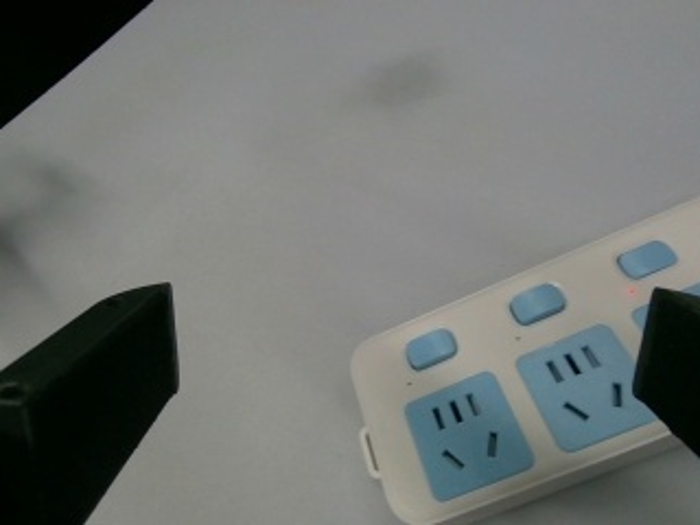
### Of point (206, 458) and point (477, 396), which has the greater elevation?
Of point (206, 458) and point (477, 396), point (477, 396) is higher.

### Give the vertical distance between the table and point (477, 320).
Relative to the table, the height of point (477, 320) is 28 millimeters.

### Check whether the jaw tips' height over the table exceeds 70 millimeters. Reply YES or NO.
YES

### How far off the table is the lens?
The lens's height over the table is 193 millimeters.

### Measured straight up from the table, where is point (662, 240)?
Point (662, 240) is 28 millimeters above the table.

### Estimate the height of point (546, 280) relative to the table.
Relative to the table, the height of point (546, 280) is 28 millimeters.

